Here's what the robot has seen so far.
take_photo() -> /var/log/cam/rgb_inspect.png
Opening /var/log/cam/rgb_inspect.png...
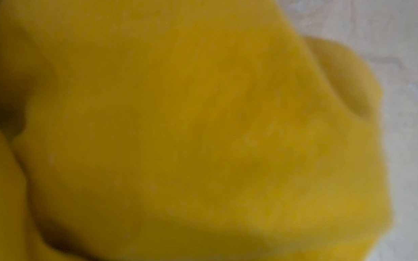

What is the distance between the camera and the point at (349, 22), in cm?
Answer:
10.5 cm
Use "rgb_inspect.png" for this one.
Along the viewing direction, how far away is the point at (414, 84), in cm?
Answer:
10.8 cm
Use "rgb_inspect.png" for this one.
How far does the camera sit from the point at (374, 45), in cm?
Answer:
10.6 cm
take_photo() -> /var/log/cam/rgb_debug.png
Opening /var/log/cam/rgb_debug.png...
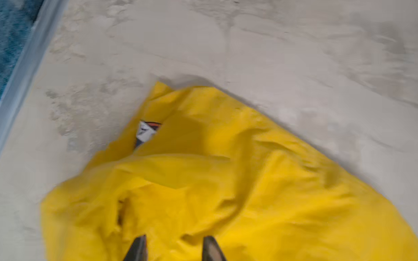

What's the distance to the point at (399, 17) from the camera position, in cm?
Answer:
34.0 cm
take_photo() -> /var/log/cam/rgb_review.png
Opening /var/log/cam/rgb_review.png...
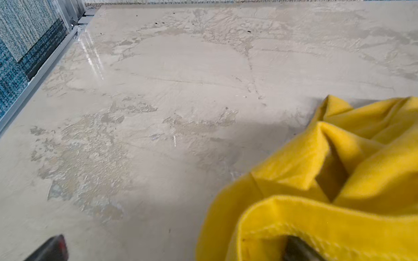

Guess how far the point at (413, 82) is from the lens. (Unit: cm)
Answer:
26.6 cm
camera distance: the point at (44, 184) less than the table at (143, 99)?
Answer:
yes
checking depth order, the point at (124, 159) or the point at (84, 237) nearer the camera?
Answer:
the point at (84, 237)
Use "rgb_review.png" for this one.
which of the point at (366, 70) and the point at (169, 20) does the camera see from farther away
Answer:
the point at (169, 20)
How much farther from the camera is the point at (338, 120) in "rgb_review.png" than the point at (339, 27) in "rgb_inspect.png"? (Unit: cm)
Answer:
11.4 cm
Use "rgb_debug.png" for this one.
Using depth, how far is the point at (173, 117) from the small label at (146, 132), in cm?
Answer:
3.5 cm
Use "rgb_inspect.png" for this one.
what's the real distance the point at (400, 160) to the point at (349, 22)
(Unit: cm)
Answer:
5.8 cm
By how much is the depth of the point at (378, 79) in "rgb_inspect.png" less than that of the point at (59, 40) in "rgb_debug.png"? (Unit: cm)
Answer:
19.5 cm
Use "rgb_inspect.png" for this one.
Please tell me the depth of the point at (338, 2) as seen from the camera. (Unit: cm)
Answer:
10.4 cm
